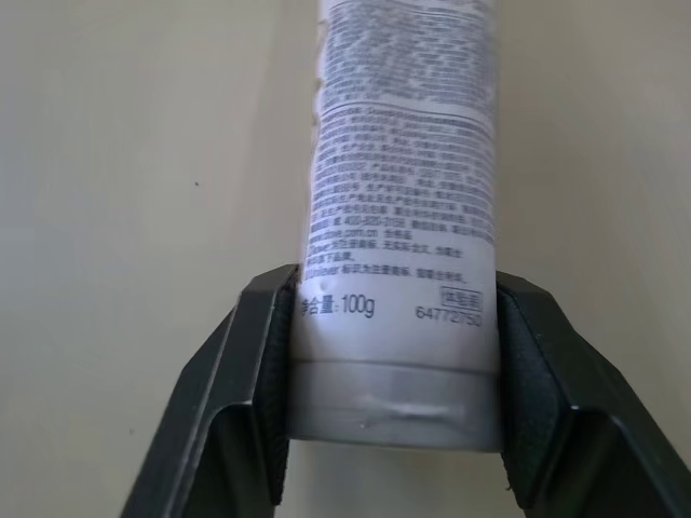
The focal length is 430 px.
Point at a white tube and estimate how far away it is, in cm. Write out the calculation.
Pixel: (401, 195)
Opposite edges: (308, 226), (492, 226)
Span in pixels = 492 - 308 = 184 px
Real span ≈ 3.5 cm
Distance = focal length · real span / span in pixels = 430 · 3.5 / 184 = 8.2 cm
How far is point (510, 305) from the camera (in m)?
0.074
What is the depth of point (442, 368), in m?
0.069
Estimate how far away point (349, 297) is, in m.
0.073
